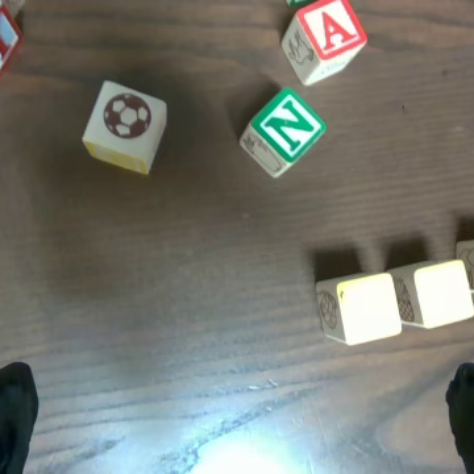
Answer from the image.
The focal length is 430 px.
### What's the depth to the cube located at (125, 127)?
About 8 inches from the camera.

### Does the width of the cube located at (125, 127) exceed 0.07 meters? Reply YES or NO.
NO

